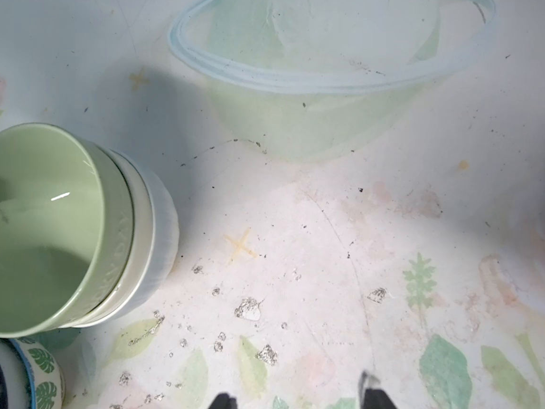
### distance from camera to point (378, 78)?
0.255 m.

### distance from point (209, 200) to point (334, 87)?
0.137 m.

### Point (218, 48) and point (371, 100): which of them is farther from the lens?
Point (218, 48).

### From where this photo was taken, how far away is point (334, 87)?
0.265 m.

